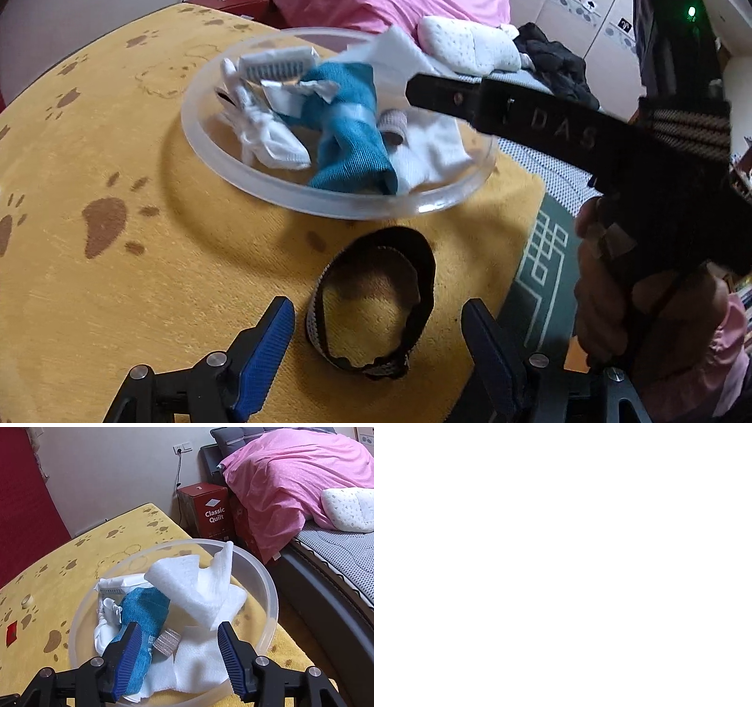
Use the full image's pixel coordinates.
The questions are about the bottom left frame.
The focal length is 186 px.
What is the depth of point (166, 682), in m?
0.14
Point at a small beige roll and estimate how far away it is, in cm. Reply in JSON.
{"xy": [168, 641], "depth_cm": 15.1}
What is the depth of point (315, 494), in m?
0.69
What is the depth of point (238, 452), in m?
1.23
